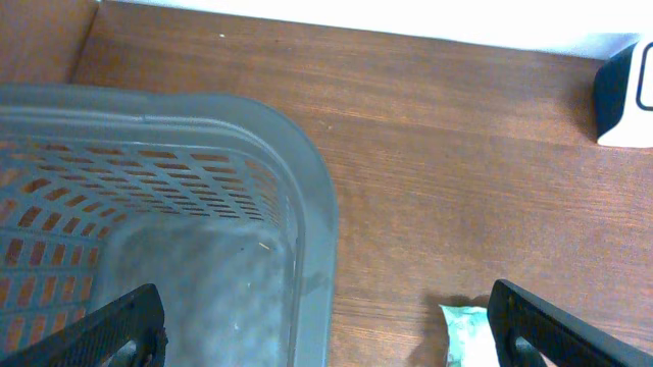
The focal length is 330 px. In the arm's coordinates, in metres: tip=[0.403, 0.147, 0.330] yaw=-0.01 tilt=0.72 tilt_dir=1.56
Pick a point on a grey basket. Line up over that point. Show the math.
Grey basket: pixel (166, 189)
Spot straight below the gripper: (326, 291)
Error right in the picture ≈ -0.148 m
Error up in the picture ≈ 0.084 m
Picture right, in the arm's axes = (cos(yaw), sin(yaw)) = (cos(-0.01), sin(-0.01)) = (1.000, -0.010)
Picture up, in the arm's axes = (-sin(yaw), cos(yaw)) = (0.010, 1.000)
Move = error right × picture right + error up × picture up = -0.148 × (1.000, -0.010) + 0.084 × (0.010, 1.000) = (-0.147, 0.085) m
Target = tip + move = (0.403, 0.147) + (-0.147, 0.085) = (0.256, 0.232) m
Distance to move = √((-0.147)² + 0.085²) = 0.170 m
Lined up before moving (within 0.02 m)? 0.170 ≥ 0.02, so no
